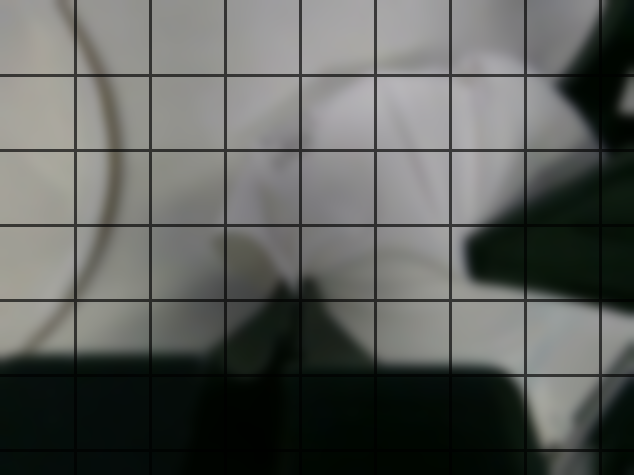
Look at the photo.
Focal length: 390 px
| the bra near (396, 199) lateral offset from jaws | Right: 1.5 inches. |
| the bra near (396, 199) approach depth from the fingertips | 1.1 inches. |
